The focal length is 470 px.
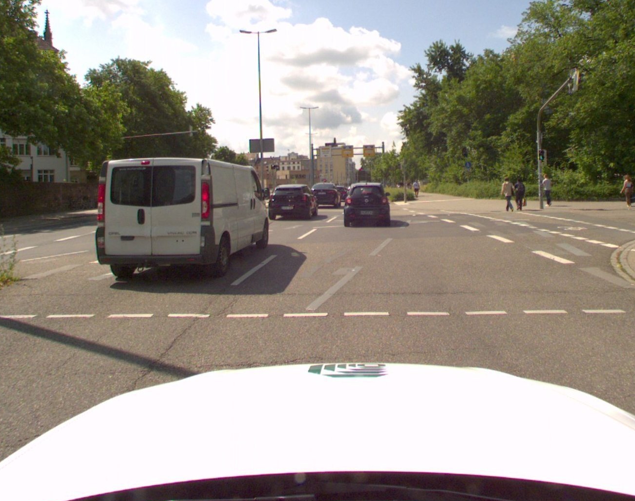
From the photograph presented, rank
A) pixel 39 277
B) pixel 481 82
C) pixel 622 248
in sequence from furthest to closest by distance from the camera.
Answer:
1. pixel 481 82
2. pixel 622 248
3. pixel 39 277

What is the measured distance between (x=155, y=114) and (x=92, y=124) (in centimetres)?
2716

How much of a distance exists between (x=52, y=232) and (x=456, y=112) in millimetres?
31060

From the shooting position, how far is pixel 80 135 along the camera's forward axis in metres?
28.2

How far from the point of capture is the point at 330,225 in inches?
685

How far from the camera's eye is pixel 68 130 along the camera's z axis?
27854mm

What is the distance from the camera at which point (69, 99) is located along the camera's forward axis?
29657 millimetres

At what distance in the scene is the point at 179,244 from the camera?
6970mm

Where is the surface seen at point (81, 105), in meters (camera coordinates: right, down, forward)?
(-14.41, -8.81, 28.80)

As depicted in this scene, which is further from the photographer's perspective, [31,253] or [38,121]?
[38,121]

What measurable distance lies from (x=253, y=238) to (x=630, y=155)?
2654 cm

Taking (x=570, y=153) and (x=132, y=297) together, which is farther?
(x=570, y=153)

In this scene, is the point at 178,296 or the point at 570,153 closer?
the point at 178,296

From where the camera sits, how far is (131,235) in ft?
22.9

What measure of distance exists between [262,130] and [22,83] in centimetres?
1418

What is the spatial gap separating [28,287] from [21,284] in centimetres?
26

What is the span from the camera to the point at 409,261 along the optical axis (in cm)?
896

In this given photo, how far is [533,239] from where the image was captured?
1178 cm

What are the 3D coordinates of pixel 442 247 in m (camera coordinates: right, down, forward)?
(2.88, -0.09, 10.81)

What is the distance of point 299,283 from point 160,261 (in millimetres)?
2028

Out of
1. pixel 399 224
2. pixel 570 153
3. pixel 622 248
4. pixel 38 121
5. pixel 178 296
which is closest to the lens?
pixel 178 296

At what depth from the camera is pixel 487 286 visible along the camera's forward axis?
22.9ft

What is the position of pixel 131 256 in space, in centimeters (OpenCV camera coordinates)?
(-265, 5, 702)
